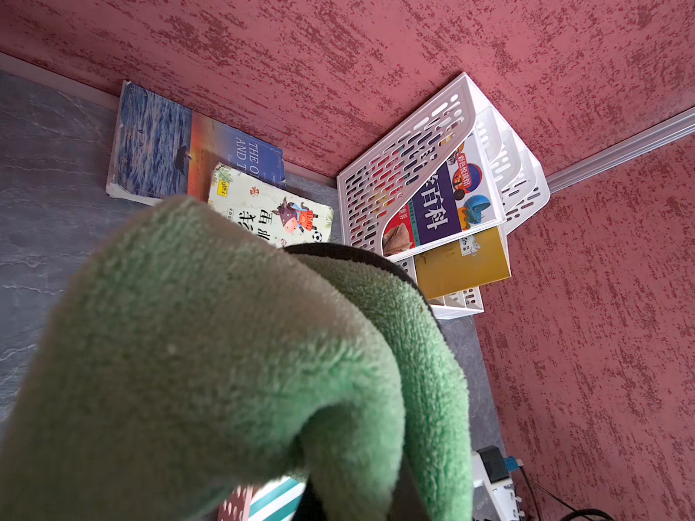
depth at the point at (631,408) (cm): 59
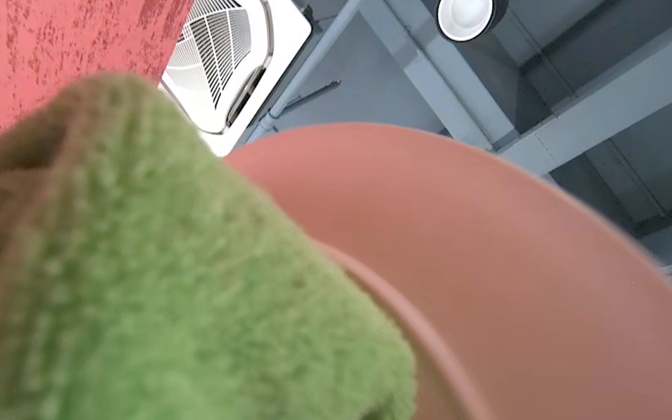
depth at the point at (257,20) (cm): 179
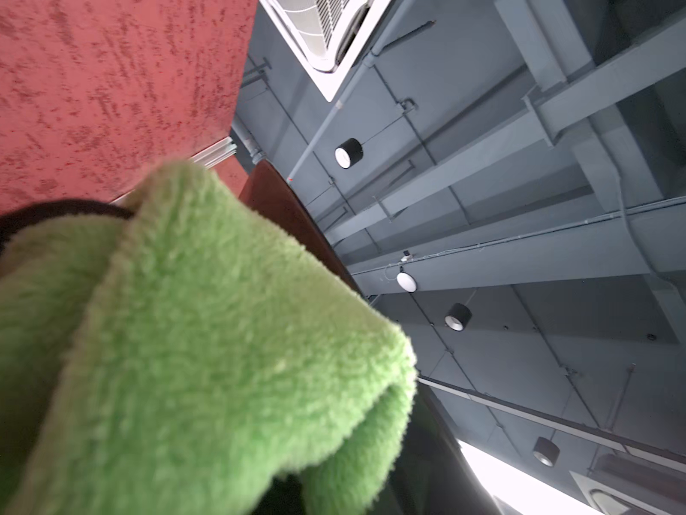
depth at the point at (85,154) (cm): 44
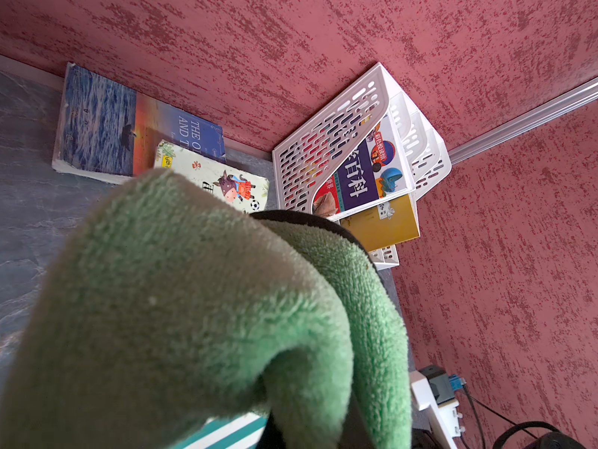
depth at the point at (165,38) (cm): 33
